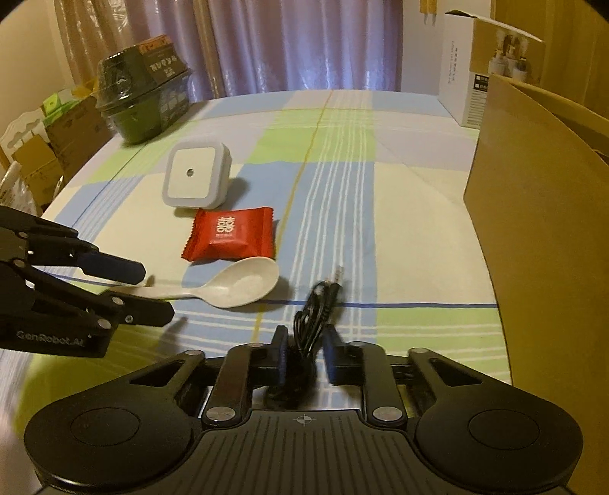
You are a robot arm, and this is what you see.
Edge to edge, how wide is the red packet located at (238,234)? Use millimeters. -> About 38 millimeters across.
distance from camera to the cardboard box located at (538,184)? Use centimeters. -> Approximately 11.3 centimeters.
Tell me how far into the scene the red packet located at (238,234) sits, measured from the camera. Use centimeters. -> I'd say 20.9 centimeters.
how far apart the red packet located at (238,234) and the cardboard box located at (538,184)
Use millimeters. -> Roughly 203 millimeters in a straight line.
